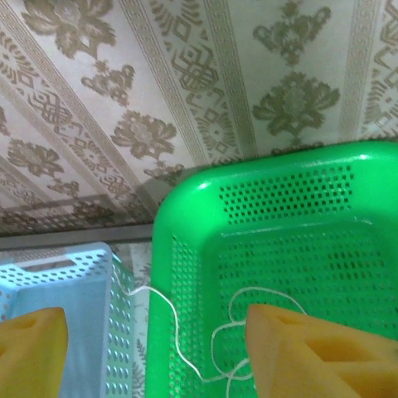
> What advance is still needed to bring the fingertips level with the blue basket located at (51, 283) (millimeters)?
297
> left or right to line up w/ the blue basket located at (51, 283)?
left
